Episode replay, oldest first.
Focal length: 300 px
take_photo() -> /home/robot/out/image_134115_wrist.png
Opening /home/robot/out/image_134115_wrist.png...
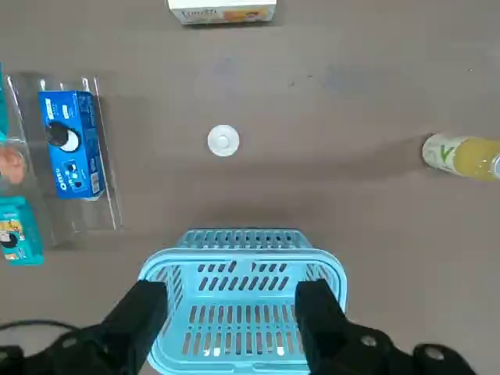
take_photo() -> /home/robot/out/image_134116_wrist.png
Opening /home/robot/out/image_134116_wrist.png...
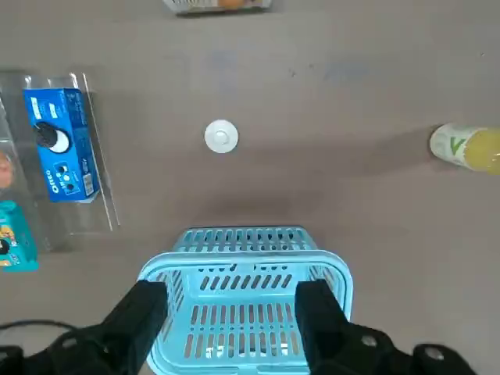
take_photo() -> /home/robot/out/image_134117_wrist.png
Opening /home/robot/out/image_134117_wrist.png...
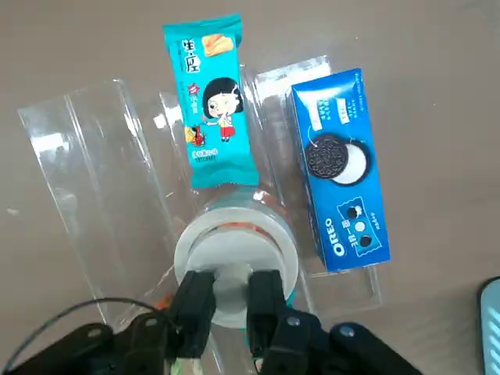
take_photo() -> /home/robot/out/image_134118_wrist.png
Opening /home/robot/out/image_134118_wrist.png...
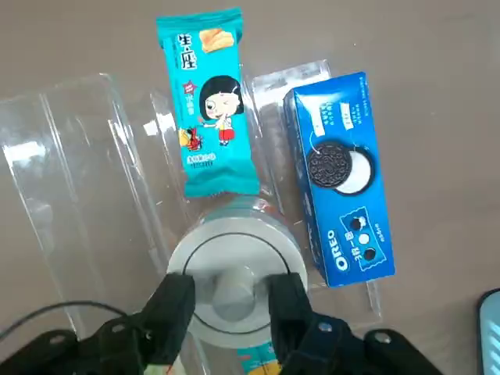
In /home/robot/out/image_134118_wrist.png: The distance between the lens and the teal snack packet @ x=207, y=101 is 19.7 centimetres.
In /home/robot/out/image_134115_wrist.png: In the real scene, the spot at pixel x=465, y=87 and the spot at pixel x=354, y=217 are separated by 31.5 centimetres, point to point.
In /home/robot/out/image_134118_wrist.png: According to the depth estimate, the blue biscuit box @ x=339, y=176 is 24.9 centimetres from the camera.
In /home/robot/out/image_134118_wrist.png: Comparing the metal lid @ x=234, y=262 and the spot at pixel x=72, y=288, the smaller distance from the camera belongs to the metal lid @ x=234, y=262.
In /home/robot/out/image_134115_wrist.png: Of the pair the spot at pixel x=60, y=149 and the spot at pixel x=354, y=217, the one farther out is the spot at pixel x=354, y=217.
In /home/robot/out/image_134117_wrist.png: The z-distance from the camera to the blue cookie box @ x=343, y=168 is 26.5 centimetres.
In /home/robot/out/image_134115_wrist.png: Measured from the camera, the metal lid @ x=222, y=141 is 56.6 centimetres away.
